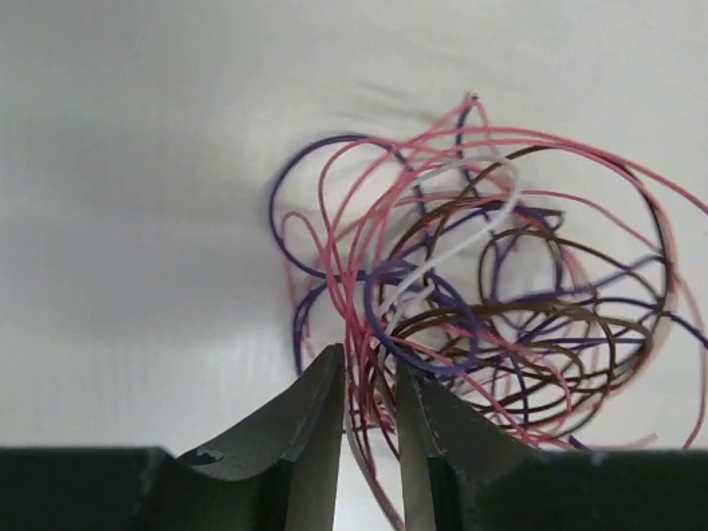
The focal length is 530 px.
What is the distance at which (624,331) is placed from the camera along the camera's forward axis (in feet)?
0.744

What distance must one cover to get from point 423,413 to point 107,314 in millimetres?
115

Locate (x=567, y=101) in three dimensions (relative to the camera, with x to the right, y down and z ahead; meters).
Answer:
(0.079, -0.061, 0.194)

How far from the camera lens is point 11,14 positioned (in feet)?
0.460

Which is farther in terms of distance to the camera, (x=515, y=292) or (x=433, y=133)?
(x=515, y=292)

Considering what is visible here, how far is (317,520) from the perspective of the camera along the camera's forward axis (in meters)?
0.069

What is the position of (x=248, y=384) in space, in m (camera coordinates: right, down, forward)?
(-0.037, 0.041, 0.183)

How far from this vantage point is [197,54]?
155mm

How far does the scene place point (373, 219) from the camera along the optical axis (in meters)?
0.182

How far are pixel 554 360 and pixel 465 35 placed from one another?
12.9 cm

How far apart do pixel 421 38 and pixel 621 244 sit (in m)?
0.120

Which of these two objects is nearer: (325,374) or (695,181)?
(325,374)

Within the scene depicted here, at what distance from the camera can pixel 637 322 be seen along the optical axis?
23.0 cm

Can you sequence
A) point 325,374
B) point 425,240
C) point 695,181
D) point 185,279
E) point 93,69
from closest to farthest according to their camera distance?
point 325,374 → point 93,69 → point 185,279 → point 425,240 → point 695,181

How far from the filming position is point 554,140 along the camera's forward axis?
19.6 centimetres

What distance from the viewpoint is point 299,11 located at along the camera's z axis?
160 millimetres

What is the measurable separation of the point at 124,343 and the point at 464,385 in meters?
0.122

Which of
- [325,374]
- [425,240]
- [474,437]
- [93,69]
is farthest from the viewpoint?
[425,240]

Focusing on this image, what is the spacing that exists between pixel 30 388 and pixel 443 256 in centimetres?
14.0

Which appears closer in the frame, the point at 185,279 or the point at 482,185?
the point at 185,279

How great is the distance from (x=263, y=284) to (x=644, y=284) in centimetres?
16.7

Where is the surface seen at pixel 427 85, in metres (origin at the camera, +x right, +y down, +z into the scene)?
(0.024, -0.060, 0.177)

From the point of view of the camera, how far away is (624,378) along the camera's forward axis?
0.766ft
